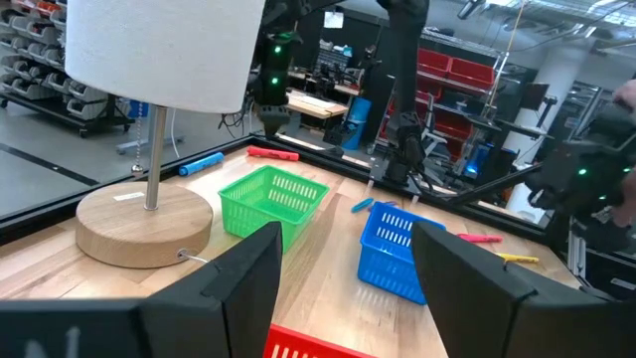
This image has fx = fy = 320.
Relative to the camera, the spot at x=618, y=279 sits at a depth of 68.7 cm.
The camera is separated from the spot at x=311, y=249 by 44.8 cm.
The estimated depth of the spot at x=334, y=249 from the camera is 46.3 cm.
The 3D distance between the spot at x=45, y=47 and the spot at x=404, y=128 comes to 335.0 cm.
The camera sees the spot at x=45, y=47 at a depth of 268.1 cm.
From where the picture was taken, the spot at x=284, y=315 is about 32.2 cm away.
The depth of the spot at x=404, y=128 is 70.3 cm.
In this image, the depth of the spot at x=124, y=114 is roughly 317.4 cm.
